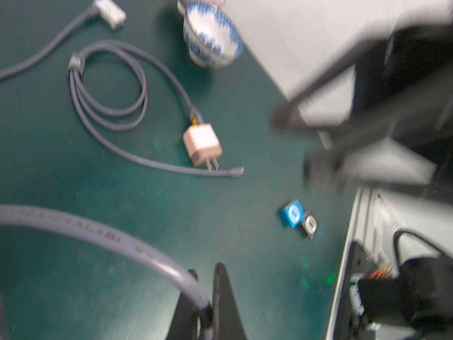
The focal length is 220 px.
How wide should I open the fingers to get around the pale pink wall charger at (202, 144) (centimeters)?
Around 4.7 centimeters.
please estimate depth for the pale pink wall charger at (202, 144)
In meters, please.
Around 0.293 meters.
